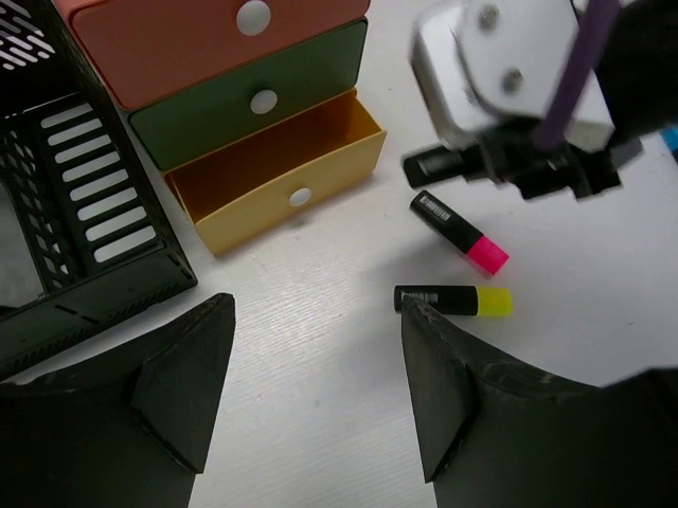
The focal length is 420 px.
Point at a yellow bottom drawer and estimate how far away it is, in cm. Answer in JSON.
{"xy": [252, 205], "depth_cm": 35.0}
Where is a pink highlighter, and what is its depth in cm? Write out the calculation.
Position in the image: (485, 254)
Edge pixels: (416, 197), (500, 267)
Apparent size = sqrt((500 - 416)^2 + (267 - 197)^2) = 109 px
Actual size ≈ 10.2 cm
Distance = focal length * actual size / apparent size = 420 * 10.2 / 109 = 39.3 cm
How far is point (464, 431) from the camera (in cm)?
7.7
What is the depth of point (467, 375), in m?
0.08
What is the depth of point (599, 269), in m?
0.40
